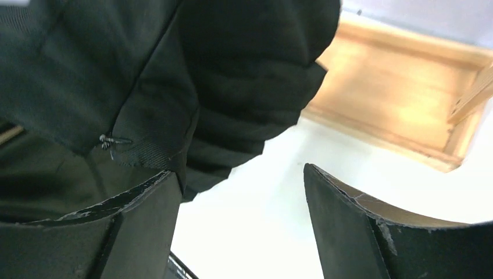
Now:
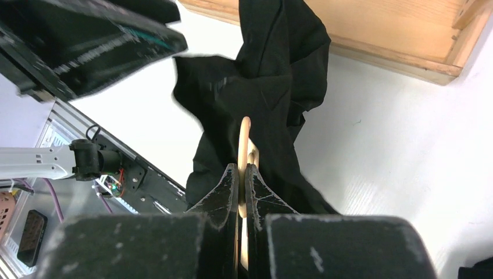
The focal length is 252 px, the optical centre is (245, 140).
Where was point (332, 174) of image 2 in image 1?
hidden
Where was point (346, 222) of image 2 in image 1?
on the gripper
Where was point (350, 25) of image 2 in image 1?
[355, 109]
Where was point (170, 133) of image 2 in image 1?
hidden
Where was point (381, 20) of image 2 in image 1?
[382, 108]
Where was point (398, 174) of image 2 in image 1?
hidden
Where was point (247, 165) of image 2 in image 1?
moved
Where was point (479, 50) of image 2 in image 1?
[473, 145]
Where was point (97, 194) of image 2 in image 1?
hidden
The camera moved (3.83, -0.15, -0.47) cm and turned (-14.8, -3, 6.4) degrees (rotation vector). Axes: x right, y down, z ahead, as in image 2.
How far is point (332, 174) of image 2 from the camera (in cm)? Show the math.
In image 1: hidden, so can't triangulate
Depth by eye ≈ 48.3 cm
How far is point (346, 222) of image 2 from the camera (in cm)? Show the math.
In image 1: it moves with the camera, so can't triangulate
Depth by eye ≈ 3.4 cm
